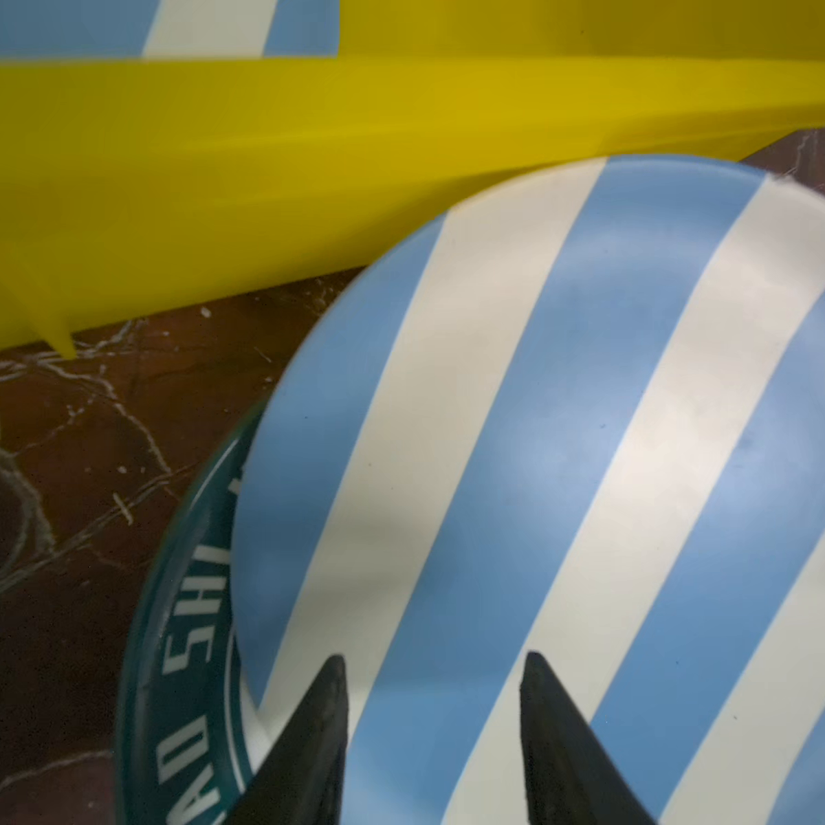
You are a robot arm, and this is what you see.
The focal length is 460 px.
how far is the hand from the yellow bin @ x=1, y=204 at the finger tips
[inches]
The gap is 3.8 inches.
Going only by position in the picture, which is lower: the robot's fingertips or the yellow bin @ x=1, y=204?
The robot's fingertips are lower in the picture.
